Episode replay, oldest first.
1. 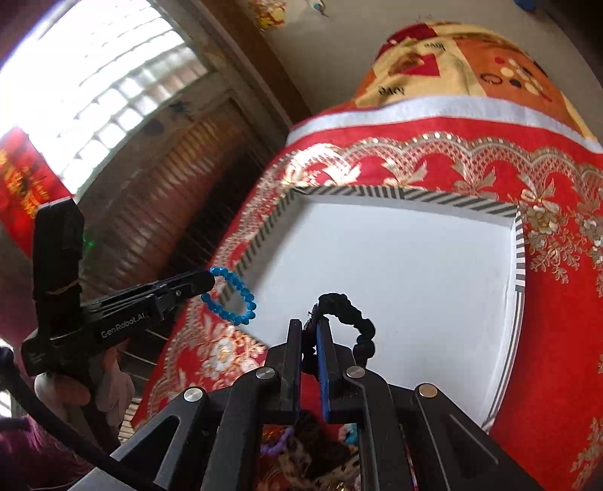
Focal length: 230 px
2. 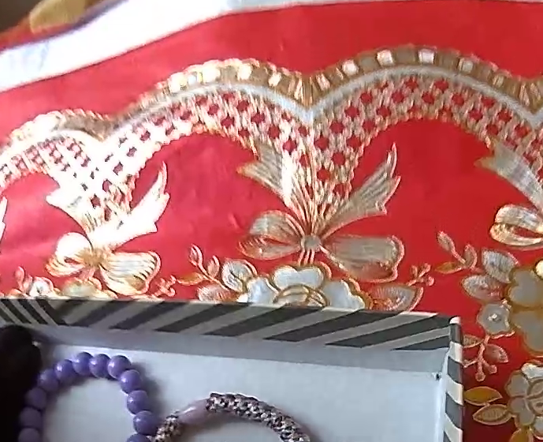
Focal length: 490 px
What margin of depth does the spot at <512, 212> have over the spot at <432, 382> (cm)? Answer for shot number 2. 4.2 cm, approximately.
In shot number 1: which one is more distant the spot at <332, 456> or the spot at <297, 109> It's the spot at <297, 109>.
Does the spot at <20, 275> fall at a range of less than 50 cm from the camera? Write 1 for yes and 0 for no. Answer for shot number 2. 1
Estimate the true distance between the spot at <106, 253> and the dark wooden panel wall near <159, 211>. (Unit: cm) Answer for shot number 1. roughly 15.4 cm
